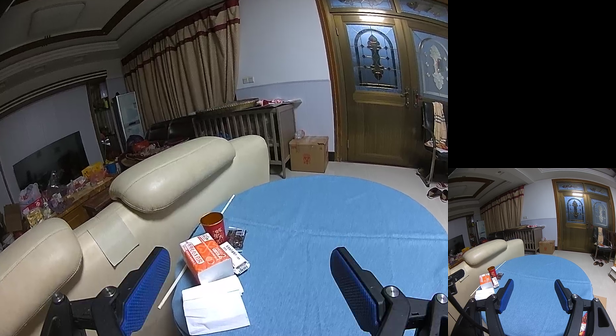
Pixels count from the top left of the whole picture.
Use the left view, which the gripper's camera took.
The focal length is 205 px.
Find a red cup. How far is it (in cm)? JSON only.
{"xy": [212, 224], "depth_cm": 55.0}
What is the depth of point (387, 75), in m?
1.82
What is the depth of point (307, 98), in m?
2.44
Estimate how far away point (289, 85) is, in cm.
245.4
